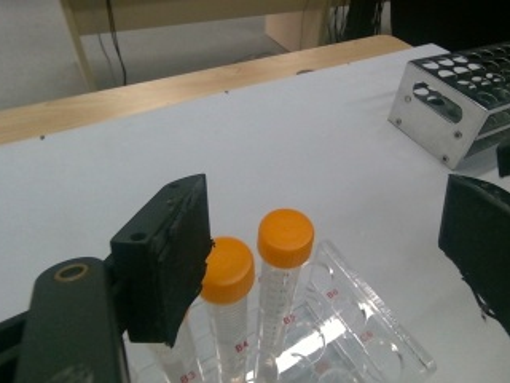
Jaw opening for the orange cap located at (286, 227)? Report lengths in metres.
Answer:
Approx. 0.020 metres.
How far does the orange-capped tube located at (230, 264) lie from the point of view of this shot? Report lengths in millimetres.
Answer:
Approx. 115 millimetres.
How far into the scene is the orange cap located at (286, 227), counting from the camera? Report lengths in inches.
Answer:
Approx. 5.0 inches.
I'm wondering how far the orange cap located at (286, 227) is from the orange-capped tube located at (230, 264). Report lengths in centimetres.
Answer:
Approx. 2.5 centimetres.
